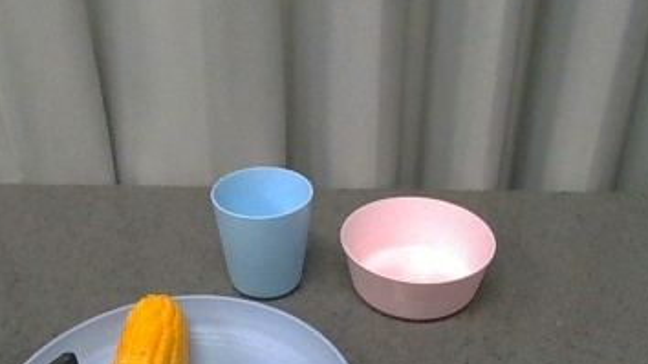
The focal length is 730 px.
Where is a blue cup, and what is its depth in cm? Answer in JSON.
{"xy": [264, 200], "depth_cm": 58.9}
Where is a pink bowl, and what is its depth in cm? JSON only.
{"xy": [420, 253], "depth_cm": 61.5}
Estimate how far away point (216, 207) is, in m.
0.538
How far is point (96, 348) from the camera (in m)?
0.496
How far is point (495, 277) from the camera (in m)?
0.597
